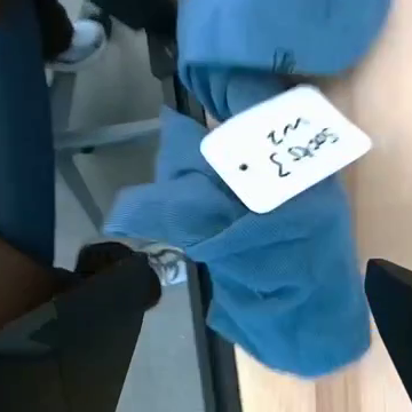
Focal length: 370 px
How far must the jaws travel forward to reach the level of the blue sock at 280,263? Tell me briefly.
Around 0.8 cm forward.

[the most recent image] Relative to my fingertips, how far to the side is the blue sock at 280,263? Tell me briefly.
0.7 cm right.

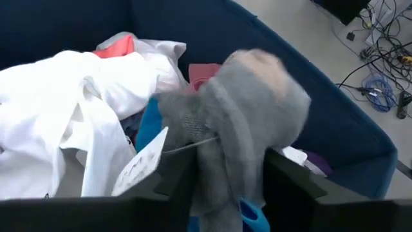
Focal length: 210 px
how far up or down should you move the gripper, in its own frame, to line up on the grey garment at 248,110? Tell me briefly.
Around 2.9 cm up, I think.

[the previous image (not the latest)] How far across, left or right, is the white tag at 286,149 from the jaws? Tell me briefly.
Best guess: 0.9 cm right.

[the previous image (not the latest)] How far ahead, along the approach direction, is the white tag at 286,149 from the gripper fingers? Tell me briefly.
2.1 cm more.

